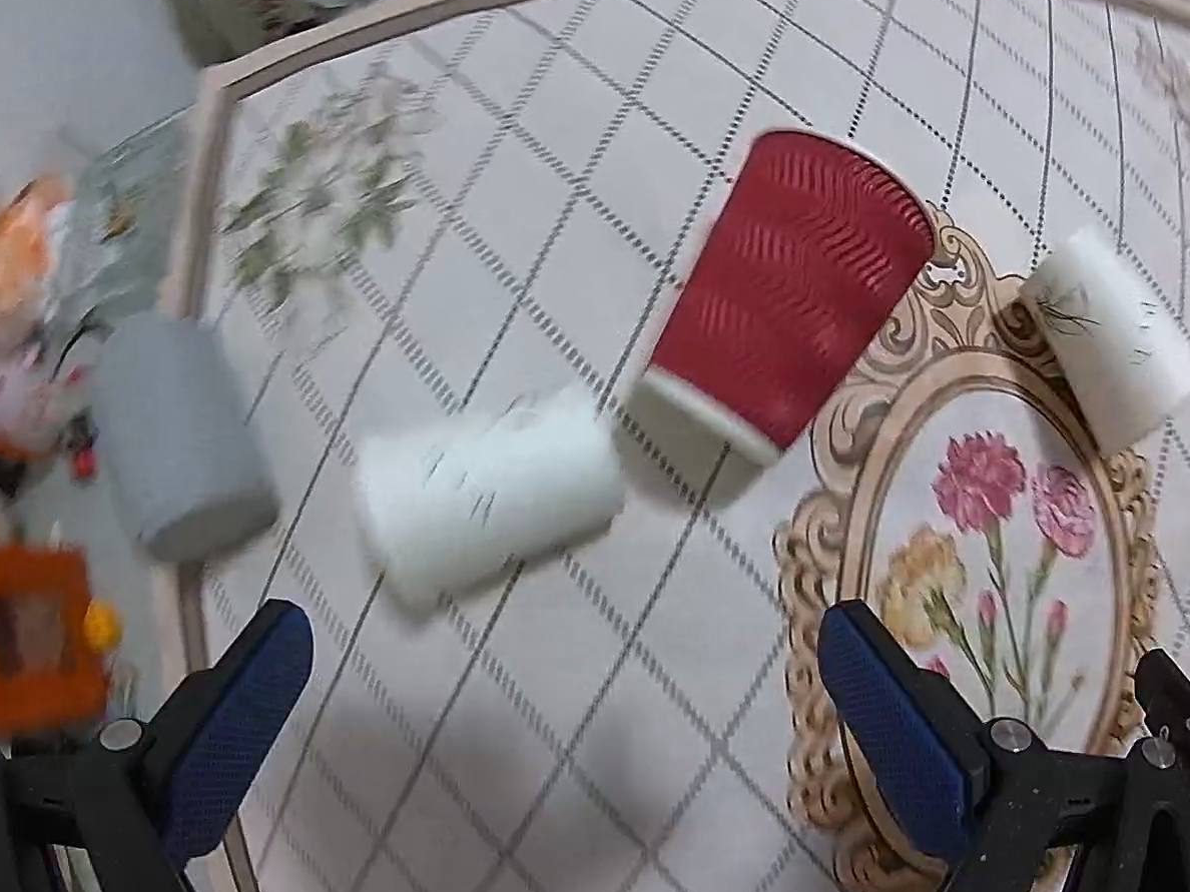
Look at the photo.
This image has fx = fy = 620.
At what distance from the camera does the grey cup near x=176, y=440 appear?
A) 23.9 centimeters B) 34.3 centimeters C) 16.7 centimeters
A
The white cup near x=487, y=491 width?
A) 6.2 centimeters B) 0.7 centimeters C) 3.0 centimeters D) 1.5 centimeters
A
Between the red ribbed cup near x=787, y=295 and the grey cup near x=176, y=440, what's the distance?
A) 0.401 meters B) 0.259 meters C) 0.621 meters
B
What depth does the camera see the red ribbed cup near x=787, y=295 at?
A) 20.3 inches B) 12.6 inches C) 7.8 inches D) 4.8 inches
C
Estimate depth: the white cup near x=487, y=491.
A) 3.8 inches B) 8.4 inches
B
